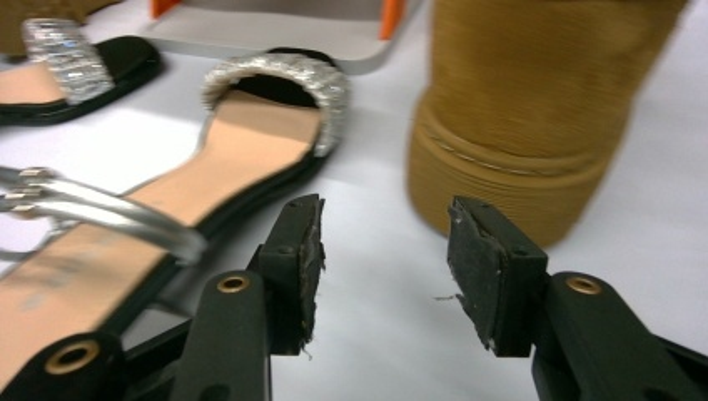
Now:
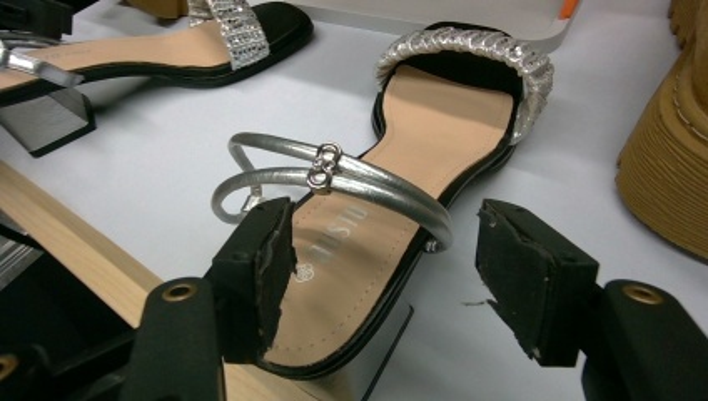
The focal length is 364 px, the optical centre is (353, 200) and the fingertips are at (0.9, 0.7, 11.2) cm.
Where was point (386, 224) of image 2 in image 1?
[136, 243]
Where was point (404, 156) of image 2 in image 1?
[202, 174]
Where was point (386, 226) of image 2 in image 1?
[136, 245]
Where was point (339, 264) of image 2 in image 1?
[76, 288]
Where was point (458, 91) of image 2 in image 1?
[279, 110]
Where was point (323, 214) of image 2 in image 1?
[82, 241]
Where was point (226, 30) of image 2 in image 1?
[56, 66]
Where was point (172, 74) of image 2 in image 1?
[7, 112]
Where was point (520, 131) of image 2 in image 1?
[323, 143]
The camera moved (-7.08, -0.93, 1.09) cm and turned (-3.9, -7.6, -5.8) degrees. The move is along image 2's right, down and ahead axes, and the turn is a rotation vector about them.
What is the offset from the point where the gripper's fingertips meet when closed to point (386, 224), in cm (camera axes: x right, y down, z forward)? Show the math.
In image 1: (136, 243)
Lens distortion: small
Corrected for the turn = (136, 243) rotated by (3.9, 7.6, 5.8) degrees = (196, 198)
Shift in x = 196 - 386 = -190 px
Pixels from centre = 196 - 353 = -157 px
Depth = (focal length · move right - pixels from centre · move ahead) / shift = (364 · (-7.08) - (-157) · 1.09) / (-190) = (-2577.12 - (-171.13)) / (-190) = -2405.99 / (-190) = 12.7 cm
Right of the camera = (x - centre x) · depth / focal length = (386 - 353) · 12.7 / 364 = 1.2 cm
Down from the camera = (y - centre y) · depth / focal length = (224 - 200) · 12.7 / 364 = 0.8 cm
Offset = (right, down, depth) - fingertips = (1.2, 0.8, 12.7) - (0.9, 0.7, 11.2) = (0.3, 0.1, 1.5) cm
Between the fingers? maybe
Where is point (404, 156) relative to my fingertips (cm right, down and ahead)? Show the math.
In image 1: (202, 174)
Lens distortion: small
Corrected for the turn = (202, 174) rotated by (3.9, 7.6, 5.8) degrees = (259, 138)
Shift in x = 259 - 404 = -145 px
Pixels from centre = 259 - 353 = -94 px
Depth = (focal length · move right - pixels from centre · move ahead) / shift = (364 · (-7.08) - (-94) · 1.09) / (-145) = (-2577.12 - (-102.46)) / (-145) = -2474.66 / (-145) = 17.1 cm
Right of the camera = (x - centre x) · depth / focal length = (404 - 353) · 17.1 / 364 = 2.4 cm
Down from the camera = (y - centre y) · depth / focal length = (156 - 200) · 17.1 / 364 = -2.1 cm
Offset = (right, down, depth) - fingertips = (2.4, -2.1, 17.1) - (0.9, 0.7, 11.2) = (1.5, -2.8, 5.9) cm
Between the fingers? no
